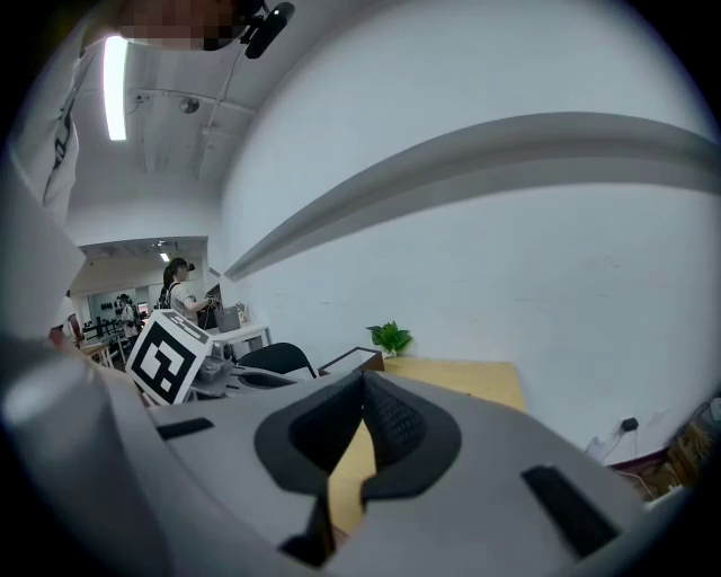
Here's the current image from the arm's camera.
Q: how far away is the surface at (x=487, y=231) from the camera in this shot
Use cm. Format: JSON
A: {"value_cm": 49.7}
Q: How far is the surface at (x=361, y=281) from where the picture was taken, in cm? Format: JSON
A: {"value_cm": 84.8}
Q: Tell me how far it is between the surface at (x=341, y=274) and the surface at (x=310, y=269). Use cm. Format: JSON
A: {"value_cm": 29.2}
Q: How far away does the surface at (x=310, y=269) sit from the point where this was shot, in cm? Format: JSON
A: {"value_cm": 109.2}
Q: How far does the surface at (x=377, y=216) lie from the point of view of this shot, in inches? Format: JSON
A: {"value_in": 29.4}
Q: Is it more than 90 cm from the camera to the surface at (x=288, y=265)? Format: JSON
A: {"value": true}
